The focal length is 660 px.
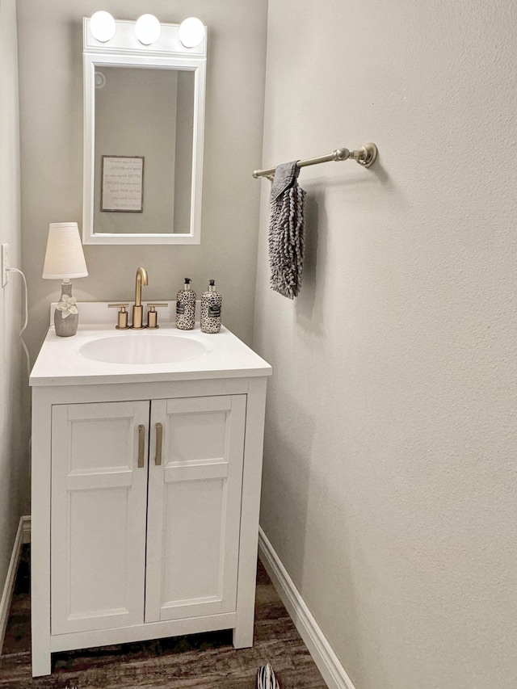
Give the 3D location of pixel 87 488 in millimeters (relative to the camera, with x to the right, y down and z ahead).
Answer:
(-458, 385, 1770)

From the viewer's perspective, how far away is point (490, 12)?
111 centimetres

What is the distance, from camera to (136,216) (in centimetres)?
233

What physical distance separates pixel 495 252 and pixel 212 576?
130 centimetres

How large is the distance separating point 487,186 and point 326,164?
2.45ft

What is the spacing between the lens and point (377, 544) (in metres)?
1.53

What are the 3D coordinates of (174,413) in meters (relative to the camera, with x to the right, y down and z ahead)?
(-0.23, 0.19, 1.80)

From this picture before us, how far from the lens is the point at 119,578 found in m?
1.85

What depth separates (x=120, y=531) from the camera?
183 cm

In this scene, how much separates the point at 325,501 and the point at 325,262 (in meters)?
0.67

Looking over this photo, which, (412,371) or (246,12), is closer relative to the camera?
(412,371)

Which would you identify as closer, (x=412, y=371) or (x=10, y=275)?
(x=412, y=371)

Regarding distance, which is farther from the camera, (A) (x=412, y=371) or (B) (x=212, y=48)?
(B) (x=212, y=48)

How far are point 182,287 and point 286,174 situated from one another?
75cm

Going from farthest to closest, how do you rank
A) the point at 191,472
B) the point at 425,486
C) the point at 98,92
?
the point at 98,92 → the point at 191,472 → the point at 425,486

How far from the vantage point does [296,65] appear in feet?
6.72

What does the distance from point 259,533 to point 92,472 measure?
966 millimetres

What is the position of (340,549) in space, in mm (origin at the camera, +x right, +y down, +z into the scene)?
(218, 546, 1759)

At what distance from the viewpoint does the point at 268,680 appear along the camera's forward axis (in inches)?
71.8

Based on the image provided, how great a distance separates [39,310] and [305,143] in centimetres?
109

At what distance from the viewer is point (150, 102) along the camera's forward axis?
2.27 meters

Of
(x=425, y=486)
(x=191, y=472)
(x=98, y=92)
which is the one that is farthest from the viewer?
(x=98, y=92)

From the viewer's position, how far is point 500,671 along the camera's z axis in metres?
1.09
